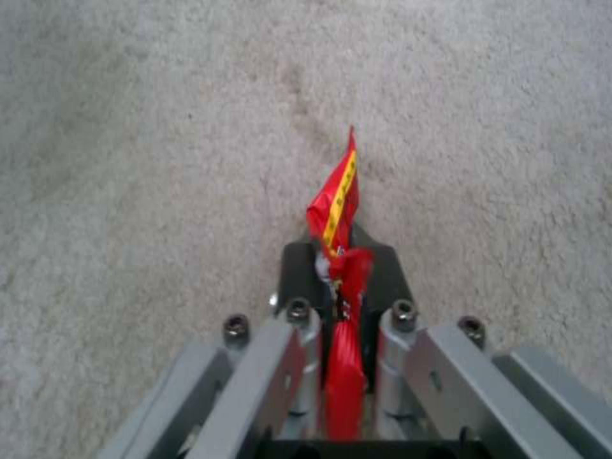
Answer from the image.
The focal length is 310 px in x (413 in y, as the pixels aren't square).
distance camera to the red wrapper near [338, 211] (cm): 12.8
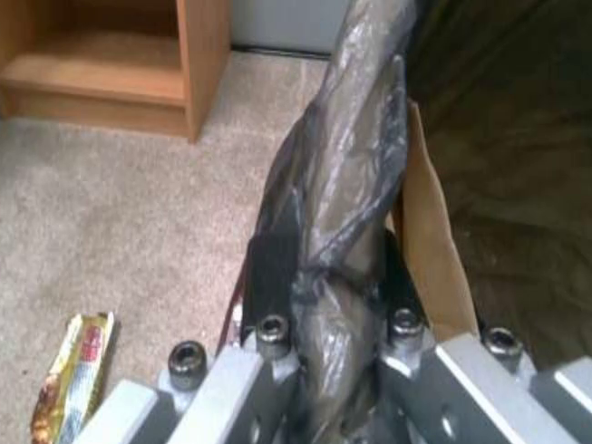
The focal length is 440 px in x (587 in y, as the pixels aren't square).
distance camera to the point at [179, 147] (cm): 81.6
